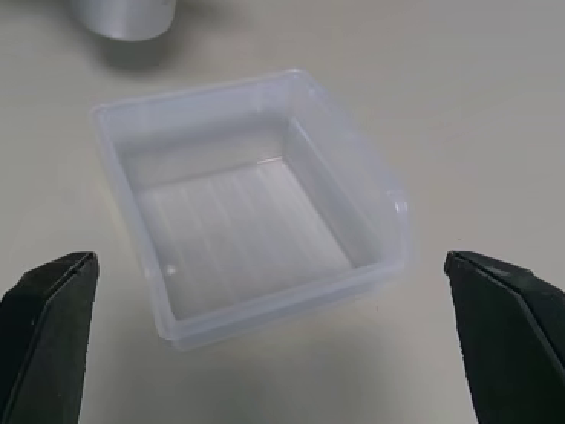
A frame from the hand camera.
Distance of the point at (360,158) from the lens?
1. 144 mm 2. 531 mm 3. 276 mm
3.
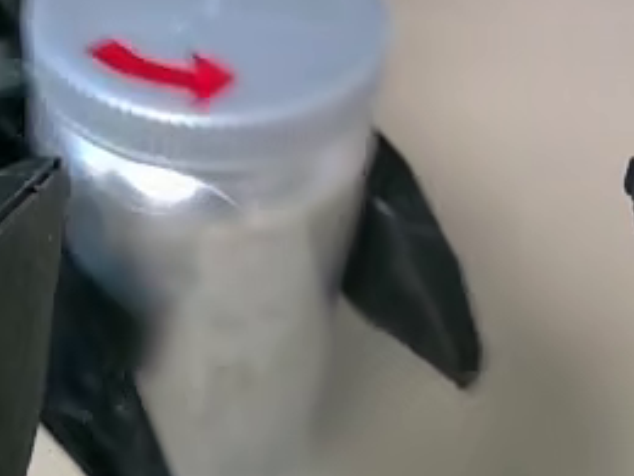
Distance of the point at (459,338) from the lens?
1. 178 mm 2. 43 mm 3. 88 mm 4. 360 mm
1.
